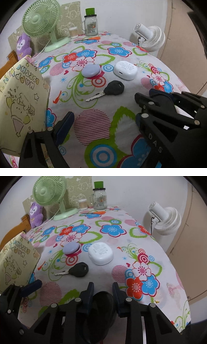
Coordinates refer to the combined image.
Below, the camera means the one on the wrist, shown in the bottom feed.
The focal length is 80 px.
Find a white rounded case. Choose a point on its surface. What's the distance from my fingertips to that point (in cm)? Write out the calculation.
Where the fingertips would meet: pixel (103, 286), depth ≈ 12.9 cm
White rounded case: pixel (100, 253), depth ≈ 14.5 cm
Ahead = object depth - fingertip depth = 14.5 - 12.9 = 1.6 cm
Right of the fingertips ≈ -0.6 cm
Down from the fingertips ≈ -5.6 cm
Distance = sqrt(ahead^2 + right^2 + down^2) = sqrt(1.6^2 + (-0.6)^2 + (-5.6)^2) = 5.9 cm
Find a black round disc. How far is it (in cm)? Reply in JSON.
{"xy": [102, 305], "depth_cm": 9.6}
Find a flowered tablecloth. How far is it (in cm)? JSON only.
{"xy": [129, 248], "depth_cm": 17.9}
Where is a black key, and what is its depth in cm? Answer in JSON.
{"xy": [77, 271], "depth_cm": 14.2}
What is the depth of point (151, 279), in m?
0.128
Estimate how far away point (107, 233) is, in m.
0.218
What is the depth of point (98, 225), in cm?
25.5
